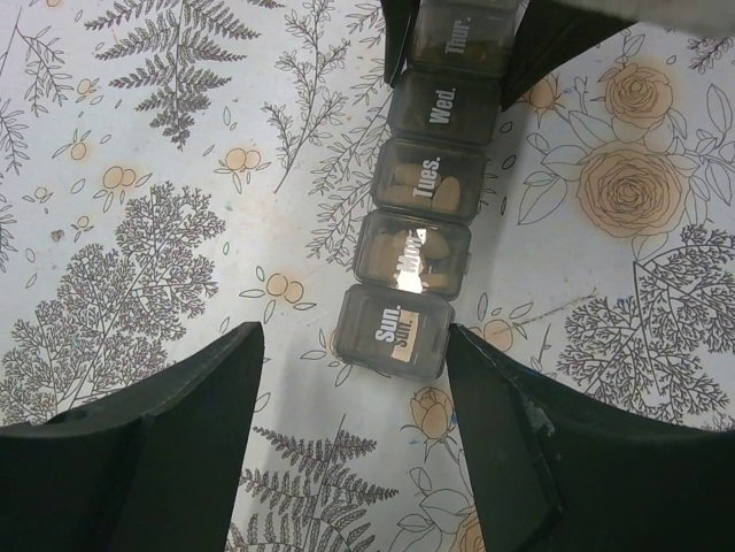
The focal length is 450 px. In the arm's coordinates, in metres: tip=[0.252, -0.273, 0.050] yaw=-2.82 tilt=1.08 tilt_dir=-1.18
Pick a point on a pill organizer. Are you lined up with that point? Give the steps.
Pill organizer: pixel (411, 252)
Where the gripper would land if it went straight down: (357, 336)
Error right in the image ≈ 0.019 m
Error up in the image ≈ 0.029 m
Image right, in the arm's axes = (cos(yaw), sin(yaw)) = (cos(-2.82), sin(-2.82)) = (-0.949, -0.316)
Image up, in the arm's axes = (-sin(yaw), cos(yaw)) = (0.316, -0.949)
Move = error right × image right + error up × image up = 0.019 × (-0.949, -0.316) + 0.029 × (0.316, -0.949) = (-0.009, -0.034) m
New position = tip + move = (0.252, -0.273) + (-0.009, -0.034) = (0.243, -0.307) m
Distance to move = √((-0.009)² + (-0.034)²) = 0.035 m
Lined up (within 0.02 m)? 0.035 ≥ 0.02, so no
